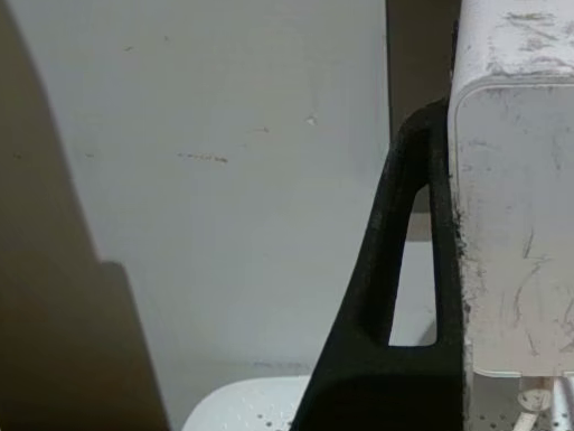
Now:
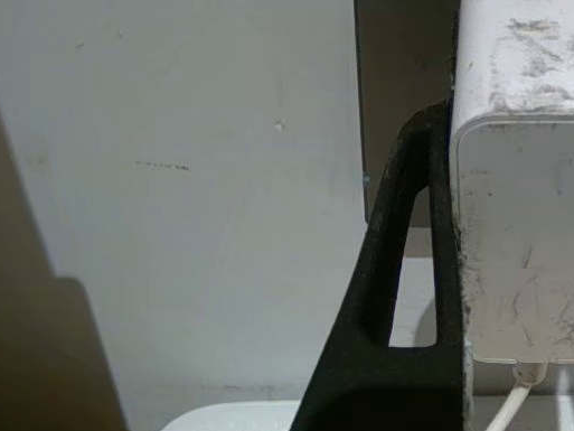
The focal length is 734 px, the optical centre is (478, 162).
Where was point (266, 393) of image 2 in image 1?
[294, 369]
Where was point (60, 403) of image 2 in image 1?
[102, 380]
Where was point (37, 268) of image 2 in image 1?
[82, 253]
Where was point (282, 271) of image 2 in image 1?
[312, 255]
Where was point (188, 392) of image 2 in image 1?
[222, 369]
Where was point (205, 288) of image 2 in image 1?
[240, 272]
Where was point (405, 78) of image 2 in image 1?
[431, 78]
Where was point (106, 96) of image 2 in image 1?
[152, 95]
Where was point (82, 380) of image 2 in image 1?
[122, 358]
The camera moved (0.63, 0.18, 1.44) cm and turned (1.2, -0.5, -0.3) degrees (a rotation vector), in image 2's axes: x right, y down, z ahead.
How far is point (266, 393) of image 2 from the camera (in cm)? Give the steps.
Same point in image 1: (294, 369)
Lens distortion: small
Without the rotation = (294, 369) rotated by (-1.2, 0.5, 0.3) degrees = (299, 384)
Parallax in x = 299 - 266 = 33 px
Pixels from centre = 299 - 478 = -179 px
Depth = (focal length · move right - pixels from centre · move ahead) / parallax = (734 · 0.63 - (-179) · 1.44) / 33 = (462.42 - (-257.76)) / 33 = 720.18 / 33 = 21.8 cm
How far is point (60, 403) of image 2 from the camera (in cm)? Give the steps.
Same point in image 1: (102, 380)
Lens distortion: small
Without the rotation = (102, 380) rotated by (-1.2, 0.5, 0.3) degrees = (106, 394)
Parallax in x = 106 - 60 = 46 px
Pixels from centre = 106 - 478 = -372 px
Depth = (focal length · move right - pixels from centre · move ahead) / parallax = (734 · 0.63 - (-372) · 1.44) / 46 = (462.42 - (-535.68)) / 46 = 998.1 / 46 = 21.7 cm
